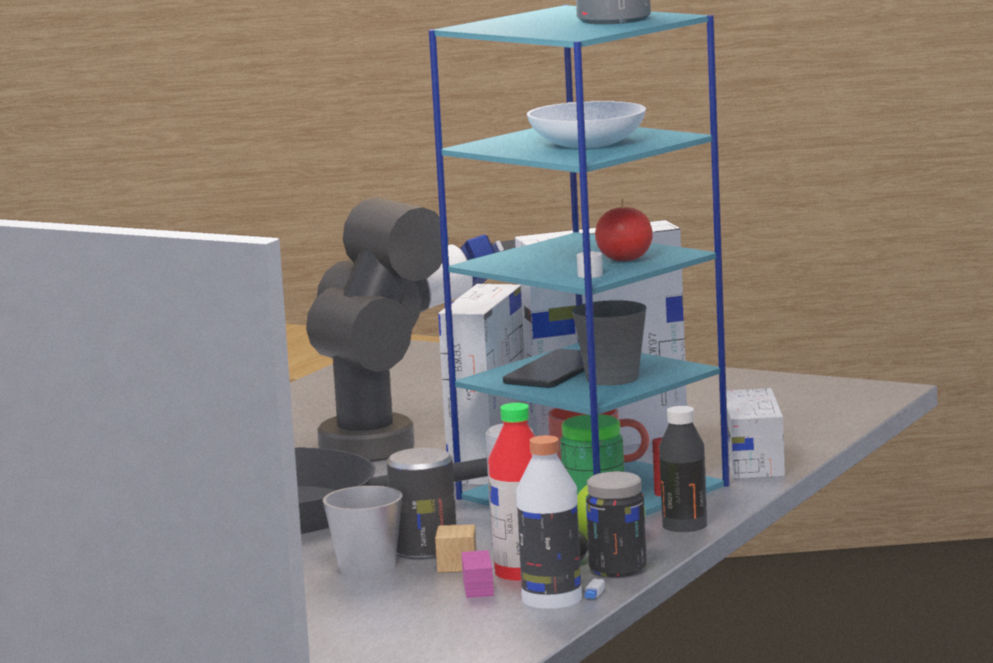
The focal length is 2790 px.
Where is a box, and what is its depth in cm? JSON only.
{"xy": [755, 434], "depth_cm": 332.9}
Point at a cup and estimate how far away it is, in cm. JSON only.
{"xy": [365, 529], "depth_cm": 303.6}
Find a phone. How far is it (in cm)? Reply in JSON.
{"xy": [548, 369], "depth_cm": 328.3}
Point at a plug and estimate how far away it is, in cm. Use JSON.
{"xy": [594, 588], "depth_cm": 295.1}
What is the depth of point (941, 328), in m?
5.761
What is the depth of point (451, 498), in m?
3.109
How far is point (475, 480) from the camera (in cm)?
337.4
